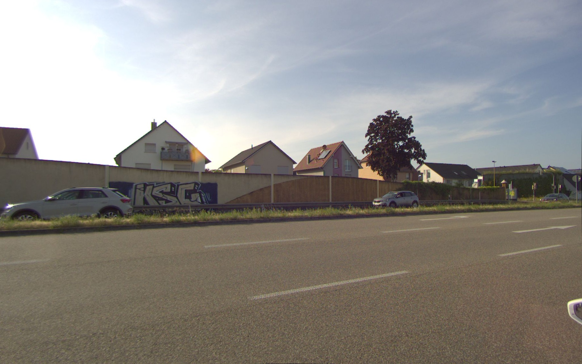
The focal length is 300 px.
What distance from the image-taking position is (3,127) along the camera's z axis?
120 feet

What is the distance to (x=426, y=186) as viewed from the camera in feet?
113

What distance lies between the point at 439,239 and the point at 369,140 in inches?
1325

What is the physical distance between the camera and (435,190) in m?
35.4

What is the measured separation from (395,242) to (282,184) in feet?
61.0

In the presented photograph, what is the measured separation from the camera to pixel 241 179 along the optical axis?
2429cm

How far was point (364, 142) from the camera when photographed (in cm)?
3969

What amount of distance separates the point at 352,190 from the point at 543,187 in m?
67.3

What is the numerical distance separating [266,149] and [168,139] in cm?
1470

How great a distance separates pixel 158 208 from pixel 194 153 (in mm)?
31635

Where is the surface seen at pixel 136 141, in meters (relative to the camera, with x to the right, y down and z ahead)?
(-20.74, -5.49, 39.63)

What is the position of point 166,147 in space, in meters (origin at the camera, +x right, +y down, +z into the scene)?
(-17.54, -4.86, 41.32)

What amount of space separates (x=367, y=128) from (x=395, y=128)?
3.71 m

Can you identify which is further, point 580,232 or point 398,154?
point 398,154

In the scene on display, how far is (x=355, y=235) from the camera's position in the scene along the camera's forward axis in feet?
29.3

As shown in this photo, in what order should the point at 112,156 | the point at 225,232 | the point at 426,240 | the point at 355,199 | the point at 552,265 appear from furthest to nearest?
the point at 112,156
the point at 355,199
the point at 225,232
the point at 426,240
the point at 552,265

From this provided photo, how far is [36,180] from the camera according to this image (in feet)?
59.4

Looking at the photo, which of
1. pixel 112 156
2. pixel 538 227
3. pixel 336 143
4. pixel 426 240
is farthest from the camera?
pixel 336 143

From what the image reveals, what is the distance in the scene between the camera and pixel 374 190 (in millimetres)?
31055

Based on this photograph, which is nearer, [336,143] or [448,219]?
[448,219]

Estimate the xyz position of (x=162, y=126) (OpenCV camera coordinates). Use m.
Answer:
(-18.01, -7.64, 41.17)

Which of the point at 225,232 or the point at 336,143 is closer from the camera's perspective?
the point at 225,232

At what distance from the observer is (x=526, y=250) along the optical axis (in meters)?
7.01
